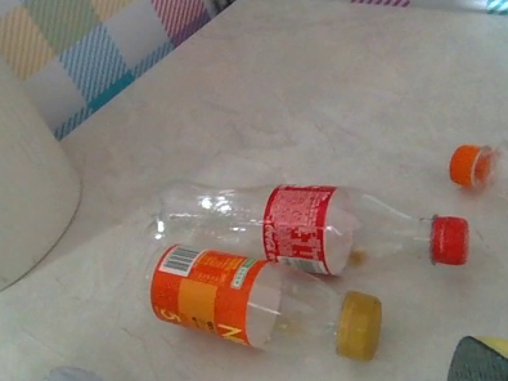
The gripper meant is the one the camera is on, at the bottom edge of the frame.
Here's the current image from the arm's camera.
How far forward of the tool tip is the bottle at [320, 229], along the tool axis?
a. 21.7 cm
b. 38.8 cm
a

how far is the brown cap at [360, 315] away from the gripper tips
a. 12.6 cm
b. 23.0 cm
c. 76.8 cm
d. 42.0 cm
b

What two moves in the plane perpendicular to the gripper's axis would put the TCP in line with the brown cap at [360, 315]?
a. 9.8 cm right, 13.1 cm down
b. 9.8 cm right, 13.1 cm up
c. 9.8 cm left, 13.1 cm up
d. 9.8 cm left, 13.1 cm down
a

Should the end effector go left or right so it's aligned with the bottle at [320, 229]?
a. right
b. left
a

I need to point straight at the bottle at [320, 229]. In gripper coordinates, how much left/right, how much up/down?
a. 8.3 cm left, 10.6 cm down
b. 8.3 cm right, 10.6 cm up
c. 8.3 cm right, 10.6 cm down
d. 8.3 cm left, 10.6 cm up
c

